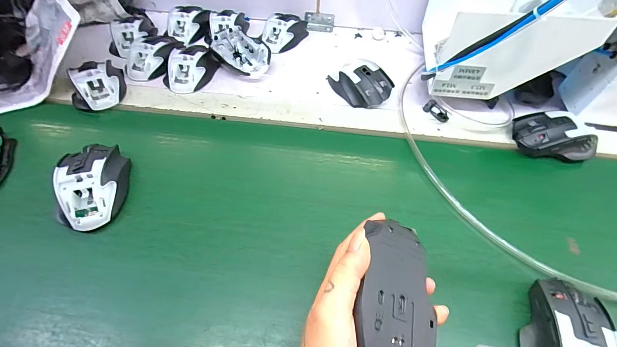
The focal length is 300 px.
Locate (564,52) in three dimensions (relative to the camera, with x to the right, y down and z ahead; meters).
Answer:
(0.326, -0.154, 0.383)

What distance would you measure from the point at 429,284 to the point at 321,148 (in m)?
0.227

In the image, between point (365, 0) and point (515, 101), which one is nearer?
point (515, 101)

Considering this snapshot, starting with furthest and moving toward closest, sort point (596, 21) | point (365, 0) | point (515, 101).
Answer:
point (365, 0), point (515, 101), point (596, 21)

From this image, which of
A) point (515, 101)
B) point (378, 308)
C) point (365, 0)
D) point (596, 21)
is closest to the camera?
point (378, 308)

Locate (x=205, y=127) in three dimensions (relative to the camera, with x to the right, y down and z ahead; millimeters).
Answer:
(-151, -67, 441)

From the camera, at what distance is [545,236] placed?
35.3 centimetres

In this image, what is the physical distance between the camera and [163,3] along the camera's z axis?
629mm

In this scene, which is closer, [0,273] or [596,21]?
[0,273]

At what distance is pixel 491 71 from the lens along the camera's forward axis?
408 millimetres

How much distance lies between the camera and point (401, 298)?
22.2cm

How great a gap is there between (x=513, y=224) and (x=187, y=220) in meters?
0.391

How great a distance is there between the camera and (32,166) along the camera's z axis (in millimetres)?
390

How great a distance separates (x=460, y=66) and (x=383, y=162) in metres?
0.169

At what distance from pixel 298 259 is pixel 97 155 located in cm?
27.4

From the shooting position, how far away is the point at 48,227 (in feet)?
1.110

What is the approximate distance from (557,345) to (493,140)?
10.59 inches

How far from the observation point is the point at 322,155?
406mm

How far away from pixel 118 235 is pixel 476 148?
1.558 feet

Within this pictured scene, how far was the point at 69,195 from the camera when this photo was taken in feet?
1.092

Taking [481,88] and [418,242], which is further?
[481,88]

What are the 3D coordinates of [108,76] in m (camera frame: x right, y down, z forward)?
(-0.303, -0.147, 0.456)

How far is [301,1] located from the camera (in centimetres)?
59.5
